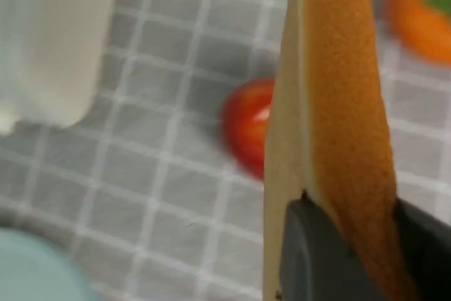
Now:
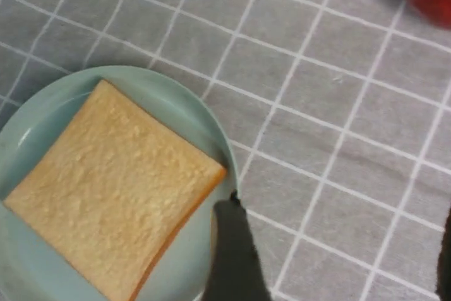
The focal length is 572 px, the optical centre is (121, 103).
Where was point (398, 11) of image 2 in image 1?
[232, 156]
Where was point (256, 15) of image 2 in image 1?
[107, 168]
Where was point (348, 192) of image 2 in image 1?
out of view
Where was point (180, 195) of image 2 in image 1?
out of view
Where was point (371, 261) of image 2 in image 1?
out of view
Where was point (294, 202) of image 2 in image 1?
out of view
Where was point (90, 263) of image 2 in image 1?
out of view
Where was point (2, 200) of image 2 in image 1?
out of view
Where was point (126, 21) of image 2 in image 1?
out of view
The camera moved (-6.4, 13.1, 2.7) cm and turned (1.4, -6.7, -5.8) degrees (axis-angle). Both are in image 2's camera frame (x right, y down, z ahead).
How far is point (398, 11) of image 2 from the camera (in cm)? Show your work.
Same point in image 1: (232, 156)
Lens distortion: small
Without the rotation = (232, 156) rotated by (-1.4, 6.7, 5.8) degrees = (297, 187)
Shift in y = 187 - 11 = 176 px
Pixels from centre = 187 - 103 = 84 px
Depth = (focal length · move down - pixels from centre · move ahead) / shift = (572 · 13.1 - 84 · 2.7) / 176 = (7493.2 - 226.8) / 176 = 7266.4 / 176 = 41.3 cm
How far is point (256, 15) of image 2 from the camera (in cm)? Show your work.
Same point in image 1: (107, 168)
Lens distortion: small
Without the rotation = (107, 168) rotated by (-1.4, 6.7, 5.8) degrees = (167, 184)
Shift in y = 184 - 15 = 169 px
Pixels from centre = 184 - 103 = 81 px
Depth = (focal length · move down - pixels from centre · move ahead) / shift = (572 · 13.1 - 81 · 2.7) / 169 = (7493.2 - 218.7) / 169 = 7274.5 / 169 = 43.0 cm
